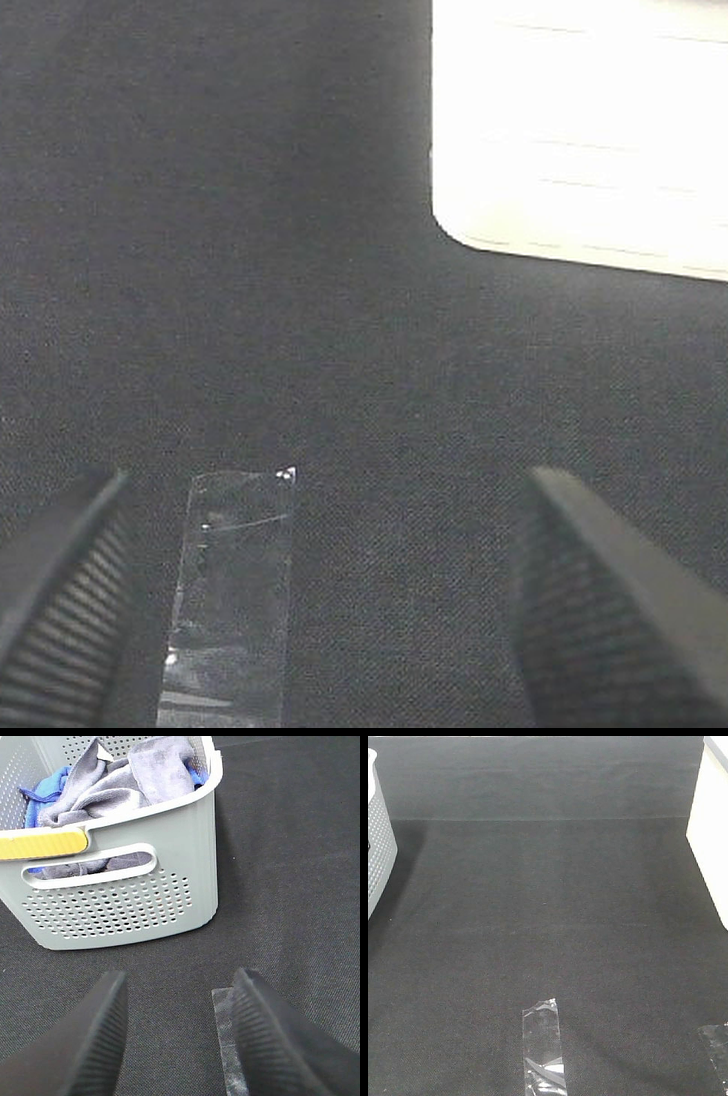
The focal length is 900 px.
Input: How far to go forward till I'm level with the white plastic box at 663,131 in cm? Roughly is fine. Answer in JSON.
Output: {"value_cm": 27}
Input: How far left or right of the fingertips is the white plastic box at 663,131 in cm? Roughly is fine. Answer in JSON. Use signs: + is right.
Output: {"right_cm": 15}
